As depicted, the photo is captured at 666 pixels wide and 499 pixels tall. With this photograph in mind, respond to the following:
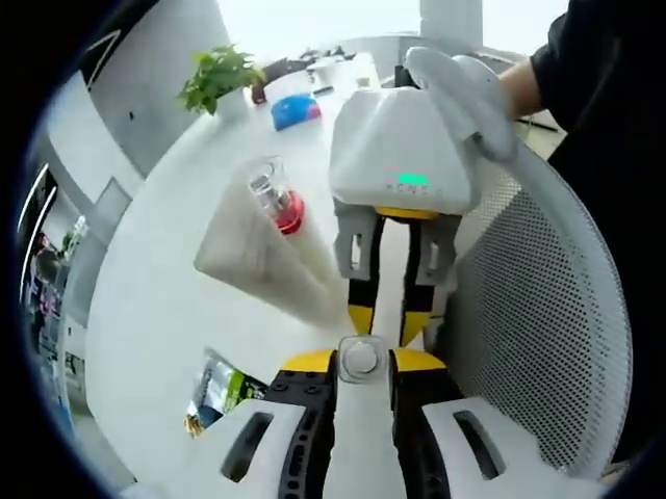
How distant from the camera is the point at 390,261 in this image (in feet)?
0.875

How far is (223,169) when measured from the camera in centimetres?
45.6

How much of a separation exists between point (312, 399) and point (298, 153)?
0.454 metres

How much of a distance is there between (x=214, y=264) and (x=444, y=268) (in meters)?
0.140

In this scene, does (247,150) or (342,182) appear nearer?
(342,182)

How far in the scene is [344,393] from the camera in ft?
0.654

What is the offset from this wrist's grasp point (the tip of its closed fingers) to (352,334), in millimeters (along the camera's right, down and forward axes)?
(-1, 36, 107)

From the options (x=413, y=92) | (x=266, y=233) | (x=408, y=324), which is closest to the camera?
(x=413, y=92)

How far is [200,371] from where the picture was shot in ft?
0.732

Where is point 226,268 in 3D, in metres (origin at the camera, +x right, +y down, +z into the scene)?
(-0.059, 0.006, 0.089)

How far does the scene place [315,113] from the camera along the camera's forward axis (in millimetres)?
492

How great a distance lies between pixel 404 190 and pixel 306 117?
561mm

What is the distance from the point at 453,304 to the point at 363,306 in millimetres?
124

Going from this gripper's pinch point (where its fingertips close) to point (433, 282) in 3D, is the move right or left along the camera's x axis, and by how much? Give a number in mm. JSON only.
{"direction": "right", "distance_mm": 59}

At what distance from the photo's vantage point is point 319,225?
31.0 centimetres

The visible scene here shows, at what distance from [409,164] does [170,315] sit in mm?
422

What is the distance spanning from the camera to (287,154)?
424 mm

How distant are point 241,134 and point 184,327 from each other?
57.8cm

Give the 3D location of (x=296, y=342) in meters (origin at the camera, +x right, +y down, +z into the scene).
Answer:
(-0.068, 0.100, 0.234)

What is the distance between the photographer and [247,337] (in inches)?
9.57

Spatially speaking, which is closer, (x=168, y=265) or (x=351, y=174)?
(x=351, y=174)

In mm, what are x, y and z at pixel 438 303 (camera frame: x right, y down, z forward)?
(94, 54, 232)

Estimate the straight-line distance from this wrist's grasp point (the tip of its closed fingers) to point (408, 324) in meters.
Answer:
0.060

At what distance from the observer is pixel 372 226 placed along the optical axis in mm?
143

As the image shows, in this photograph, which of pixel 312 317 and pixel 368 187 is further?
pixel 312 317

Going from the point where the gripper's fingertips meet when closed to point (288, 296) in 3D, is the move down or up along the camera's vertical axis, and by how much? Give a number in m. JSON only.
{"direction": "up", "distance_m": 0.022}

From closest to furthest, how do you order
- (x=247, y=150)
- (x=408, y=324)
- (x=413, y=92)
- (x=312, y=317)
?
(x=413, y=92) → (x=408, y=324) → (x=312, y=317) → (x=247, y=150)
